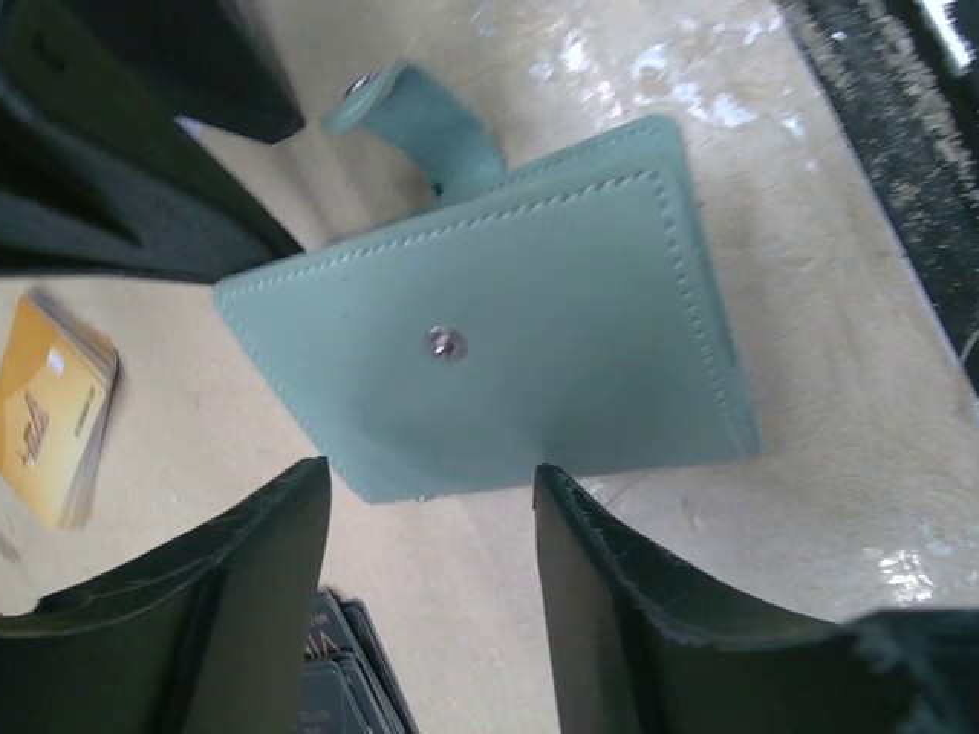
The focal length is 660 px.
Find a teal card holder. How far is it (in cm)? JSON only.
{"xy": [494, 340], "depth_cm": 13.1}
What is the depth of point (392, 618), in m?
0.211
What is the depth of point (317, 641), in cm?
22.1
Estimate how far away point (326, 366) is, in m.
0.150
